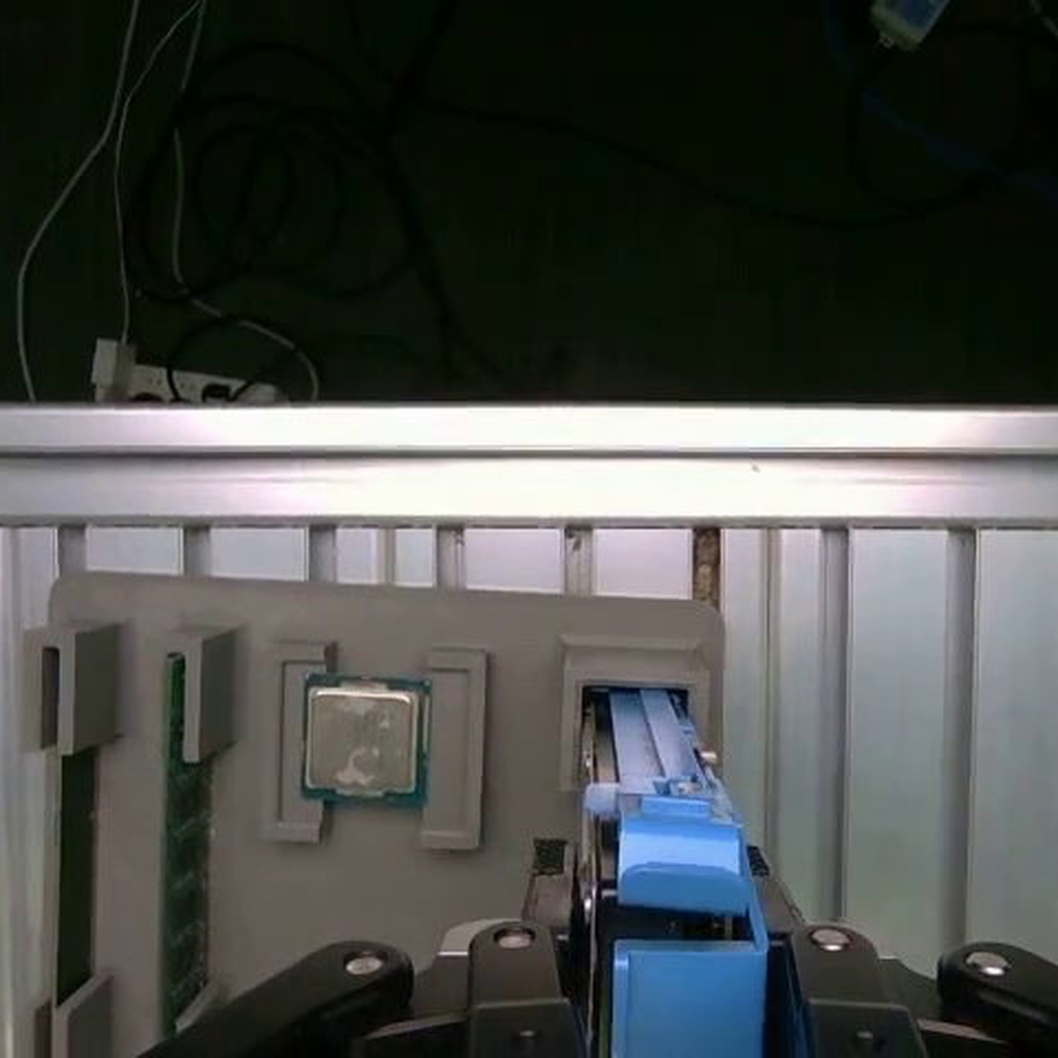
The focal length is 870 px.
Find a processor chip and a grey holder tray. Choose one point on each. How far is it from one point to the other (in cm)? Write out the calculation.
Processor chip: pixel (369, 739), depth ≈ 25.5 cm
Grey holder tray: pixel (501, 629), depth ≈ 26.8 cm
Difference in the image plane ≈ 4.9 cm
Depth difference = 26.8 - 25.5 = 1.3 cm
Straight-line distance = √(difference in the image plane² + depth difference²) = √(4.9² + 1.3²) = 5.1 cm
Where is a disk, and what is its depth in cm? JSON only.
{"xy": [653, 761], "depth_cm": 17.1}
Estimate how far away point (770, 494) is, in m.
0.27
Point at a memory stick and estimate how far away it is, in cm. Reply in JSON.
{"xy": [179, 838], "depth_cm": 25.2}
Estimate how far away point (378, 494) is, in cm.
27.4
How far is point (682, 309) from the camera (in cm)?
108.9
